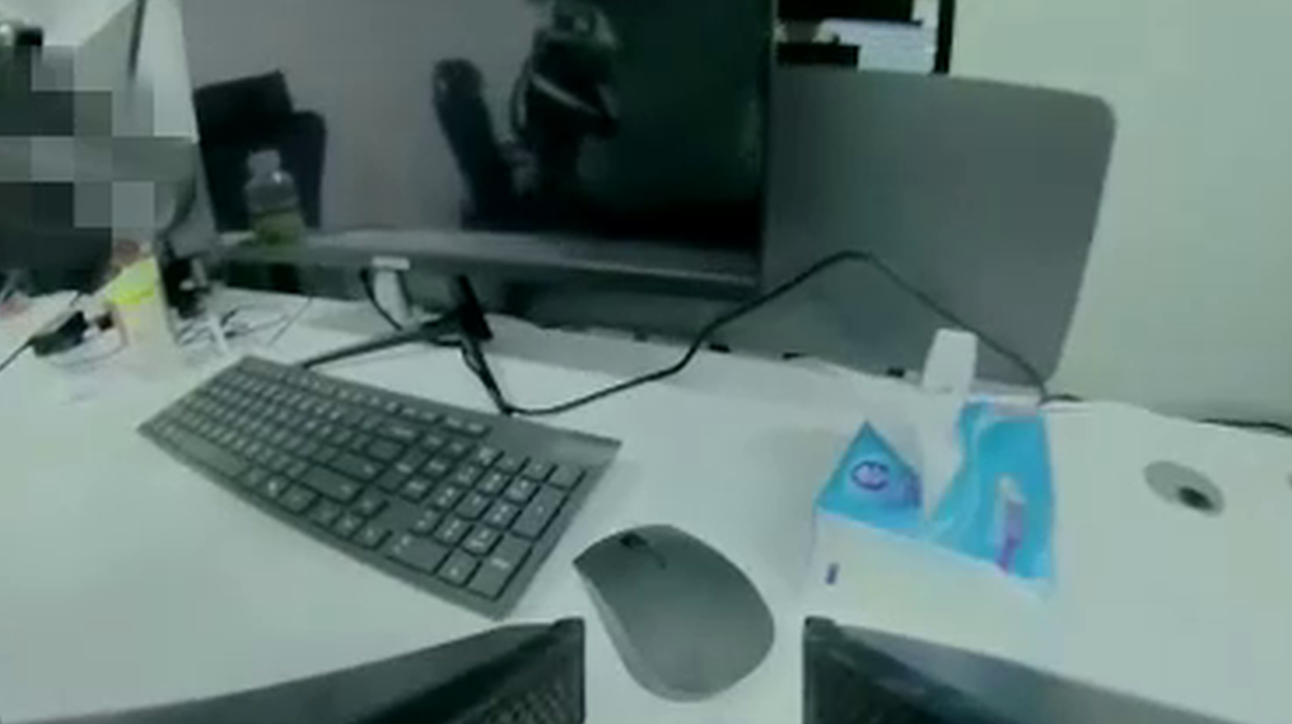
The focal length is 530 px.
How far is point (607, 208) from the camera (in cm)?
32.9
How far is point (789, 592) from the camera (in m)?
0.246
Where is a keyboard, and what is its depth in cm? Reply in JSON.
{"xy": [446, 498], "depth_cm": 27.5}
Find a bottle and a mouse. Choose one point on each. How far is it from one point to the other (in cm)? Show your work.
Bottle: at (274, 218), depth ≈ 42.9 cm
Mouse: at (688, 624), depth ≈ 20.3 cm
Offset in the image plane ≈ 48.2 cm
Depth offset = 42.9 - 20.3 = 22.6 cm
Total distance = √(offset in the image plane² + depth offset²) = √(48.2² + 22.6²) = 53.2 cm
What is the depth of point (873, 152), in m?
0.372
